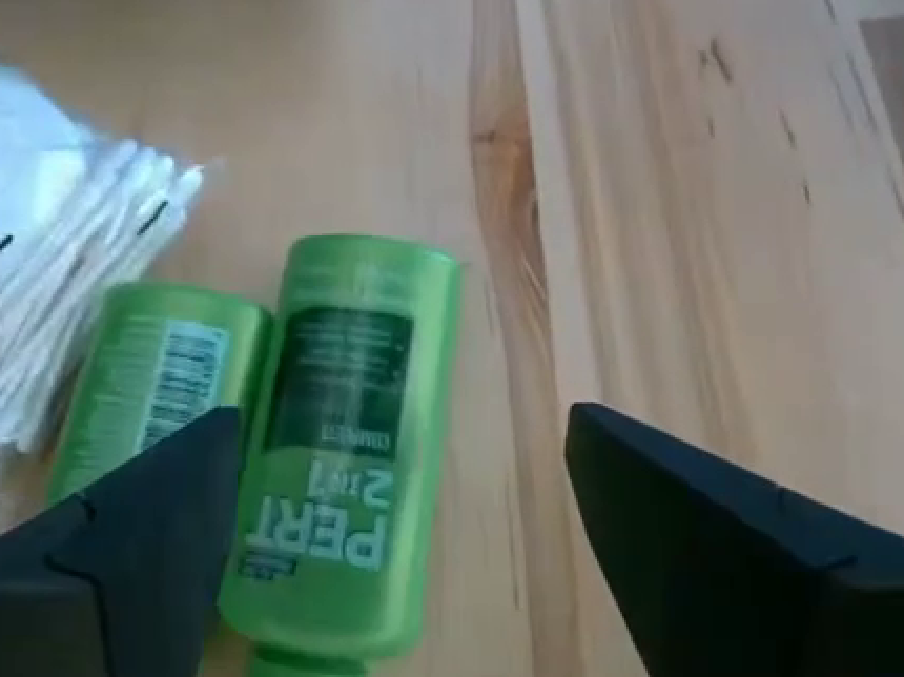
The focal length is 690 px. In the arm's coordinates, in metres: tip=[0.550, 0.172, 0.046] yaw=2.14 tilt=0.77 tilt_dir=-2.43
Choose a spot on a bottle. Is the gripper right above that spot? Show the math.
Bottle: pixel (322, 585)
Where the gripper would land: (425, 453)
Gap right in the picture ~ -0.020 m
Gap up in the picture ~ -0.023 m
Picture right, in the arm's axes = (cos(yaw), sin(yaw)) = (cos(2.14), sin(2.14)) = (-0.539, 0.842)
Picture up, in the arm's axes = (-sin(yaw), cos(yaw)) = (-0.842, -0.539)
Move = gap right * picture right + gap up * picture up = -0.020 * (-0.539, 0.842) + (-0.023) * (-0.842, -0.539) = (0.030, -0.004) m
Target = tip + move = (0.550, 0.172) + (0.030, -0.004) = (0.580, 0.168) m
Distance to move = sqrt(0.030**2 + (-0.004)**2) = 0.030 m
Lined up (within 0.02 m)? 0.030 >= 0.02, so no
